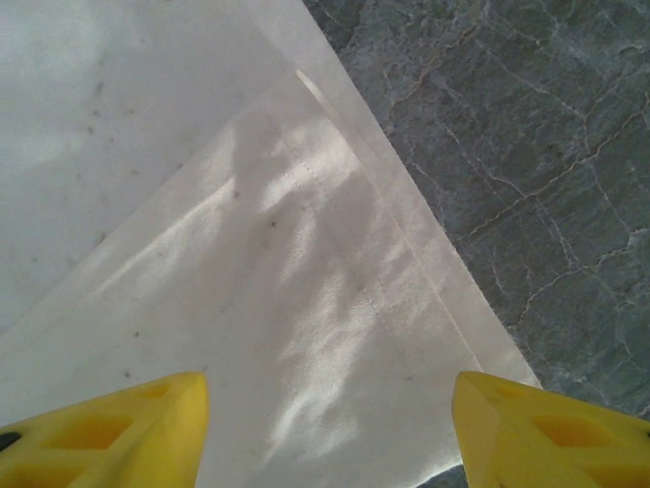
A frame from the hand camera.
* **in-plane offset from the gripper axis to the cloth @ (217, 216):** left: 3.7 cm and up: 2.2 cm
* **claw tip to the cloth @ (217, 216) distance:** 6.8 cm
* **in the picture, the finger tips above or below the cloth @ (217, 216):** below
